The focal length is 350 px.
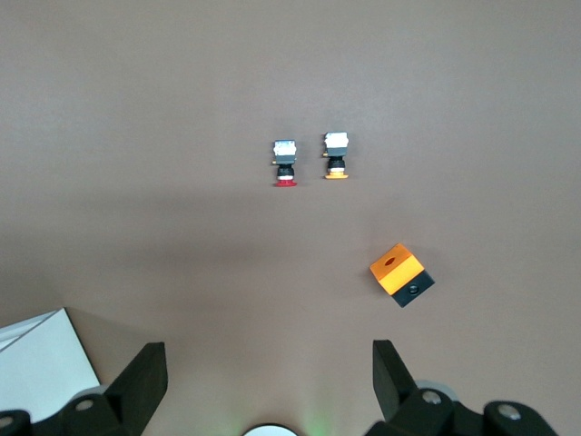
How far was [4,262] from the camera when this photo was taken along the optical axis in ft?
2.142

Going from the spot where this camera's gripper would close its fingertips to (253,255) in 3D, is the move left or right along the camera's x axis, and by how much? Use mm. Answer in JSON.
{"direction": "left", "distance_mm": 61}

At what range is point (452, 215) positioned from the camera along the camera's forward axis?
631 mm

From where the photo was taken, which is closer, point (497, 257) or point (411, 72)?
point (411, 72)

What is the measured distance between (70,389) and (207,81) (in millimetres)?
592

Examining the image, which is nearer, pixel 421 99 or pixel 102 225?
pixel 421 99

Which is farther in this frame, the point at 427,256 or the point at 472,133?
the point at 427,256

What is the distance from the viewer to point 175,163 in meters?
0.615

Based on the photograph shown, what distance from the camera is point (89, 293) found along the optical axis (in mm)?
666

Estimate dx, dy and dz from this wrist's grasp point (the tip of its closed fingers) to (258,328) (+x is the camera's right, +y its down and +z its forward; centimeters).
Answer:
(-5.6, 15.1, 51.7)

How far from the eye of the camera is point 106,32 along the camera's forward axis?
0.570 meters

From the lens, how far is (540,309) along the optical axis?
0.669 meters

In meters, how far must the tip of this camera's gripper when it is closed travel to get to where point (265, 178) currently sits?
0.476

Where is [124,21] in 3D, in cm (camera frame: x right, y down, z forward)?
(-27.3, -32.3, 56.6)

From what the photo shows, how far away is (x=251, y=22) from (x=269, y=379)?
0.656 metres

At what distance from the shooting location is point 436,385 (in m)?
0.703

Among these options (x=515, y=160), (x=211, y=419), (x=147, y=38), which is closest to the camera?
(x=147, y=38)

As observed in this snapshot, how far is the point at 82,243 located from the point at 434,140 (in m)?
0.661

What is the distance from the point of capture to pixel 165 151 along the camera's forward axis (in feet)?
2.003

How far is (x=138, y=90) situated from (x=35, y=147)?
8.34 inches

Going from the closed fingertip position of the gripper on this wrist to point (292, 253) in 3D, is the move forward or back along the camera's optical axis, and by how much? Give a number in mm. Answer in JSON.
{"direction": "forward", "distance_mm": 485}

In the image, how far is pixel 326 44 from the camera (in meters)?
0.572

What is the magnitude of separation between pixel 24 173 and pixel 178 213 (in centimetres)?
28.0

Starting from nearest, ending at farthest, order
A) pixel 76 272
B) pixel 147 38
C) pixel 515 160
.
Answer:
1. pixel 147 38
2. pixel 515 160
3. pixel 76 272

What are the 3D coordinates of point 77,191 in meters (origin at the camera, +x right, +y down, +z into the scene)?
(-0.386, -0.051, 0.626)

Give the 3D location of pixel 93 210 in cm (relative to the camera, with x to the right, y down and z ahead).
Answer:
(-36.2, -1.7, 63.3)

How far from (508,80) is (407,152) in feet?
0.662
